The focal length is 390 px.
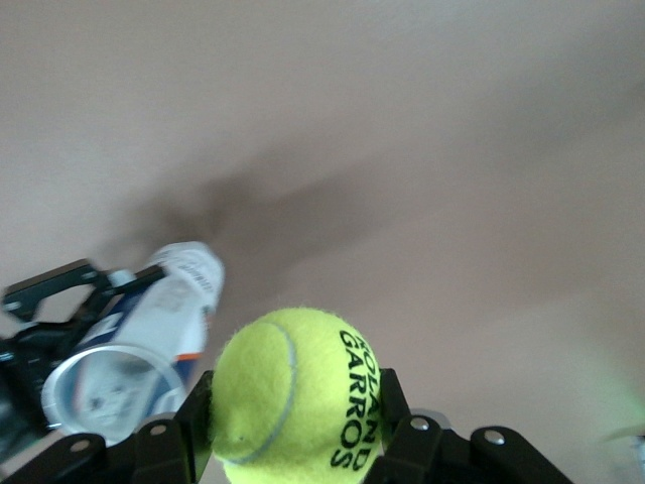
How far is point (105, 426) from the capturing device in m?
0.242

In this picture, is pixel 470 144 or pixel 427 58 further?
pixel 470 144

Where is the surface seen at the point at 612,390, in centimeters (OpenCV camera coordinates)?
(38.3, 19.6, 51.5)

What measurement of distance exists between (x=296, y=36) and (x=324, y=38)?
2.5cm

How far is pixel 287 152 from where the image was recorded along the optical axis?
15.54 inches

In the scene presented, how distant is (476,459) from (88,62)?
1.426 feet

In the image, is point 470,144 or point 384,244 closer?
point 470,144

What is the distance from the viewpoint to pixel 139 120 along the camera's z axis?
1.262ft

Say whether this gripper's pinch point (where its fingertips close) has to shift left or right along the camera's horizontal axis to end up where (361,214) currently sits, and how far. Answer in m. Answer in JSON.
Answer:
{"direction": "right", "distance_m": 0.050}

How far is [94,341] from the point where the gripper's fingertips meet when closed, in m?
0.155

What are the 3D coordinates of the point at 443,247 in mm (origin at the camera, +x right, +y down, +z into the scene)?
(132, 4, 433)

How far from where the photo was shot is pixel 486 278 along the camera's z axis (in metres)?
0.449

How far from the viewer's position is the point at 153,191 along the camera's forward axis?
414 millimetres

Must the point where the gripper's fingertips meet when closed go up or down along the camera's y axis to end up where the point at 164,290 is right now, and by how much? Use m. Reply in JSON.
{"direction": "up", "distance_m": 0.023}

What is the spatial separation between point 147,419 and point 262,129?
0.270 meters

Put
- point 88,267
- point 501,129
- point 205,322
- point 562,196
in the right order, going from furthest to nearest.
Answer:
1. point 562,196
2. point 501,129
3. point 205,322
4. point 88,267

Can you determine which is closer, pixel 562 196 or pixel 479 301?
pixel 562 196

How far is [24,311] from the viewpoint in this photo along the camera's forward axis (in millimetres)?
270

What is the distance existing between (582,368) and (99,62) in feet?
2.144

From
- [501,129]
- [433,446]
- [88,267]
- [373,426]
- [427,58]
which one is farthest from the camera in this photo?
[501,129]

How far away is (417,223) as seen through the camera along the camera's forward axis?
422mm

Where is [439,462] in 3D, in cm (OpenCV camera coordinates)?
(3.1, 5.8, 10.3)

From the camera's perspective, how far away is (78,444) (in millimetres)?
103

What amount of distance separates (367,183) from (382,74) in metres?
0.105

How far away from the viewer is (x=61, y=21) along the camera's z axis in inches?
13.77

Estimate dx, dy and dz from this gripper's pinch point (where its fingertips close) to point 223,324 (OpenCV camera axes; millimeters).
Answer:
(-115, 40, 320)

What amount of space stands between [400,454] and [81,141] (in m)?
0.429
